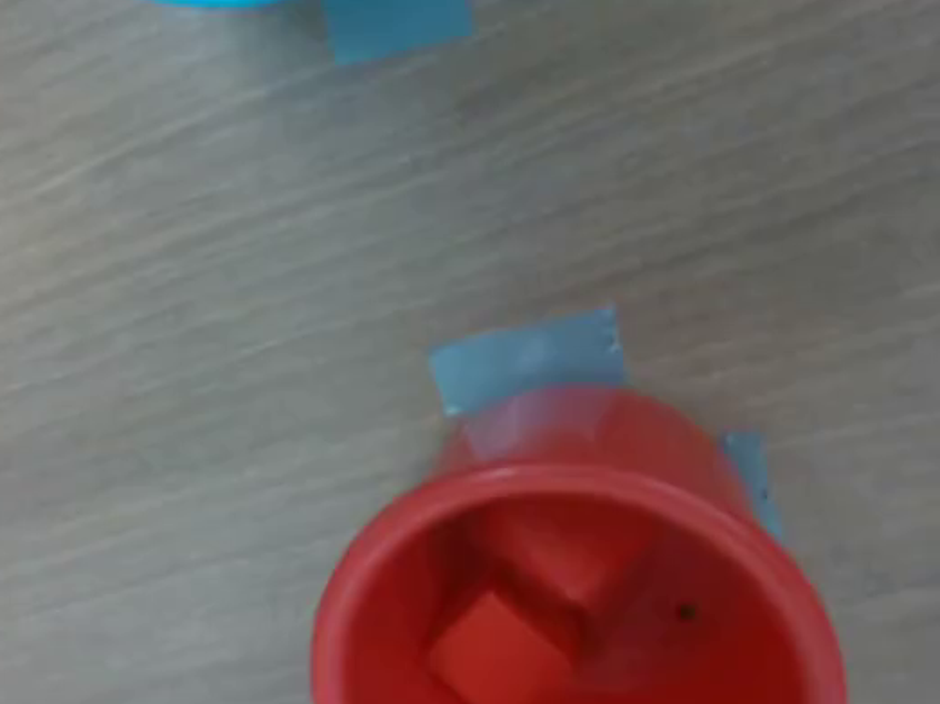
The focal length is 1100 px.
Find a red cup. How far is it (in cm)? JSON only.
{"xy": [573, 658], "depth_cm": 24.8}
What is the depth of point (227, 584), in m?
0.297
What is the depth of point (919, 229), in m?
0.229
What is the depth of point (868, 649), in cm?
26.2
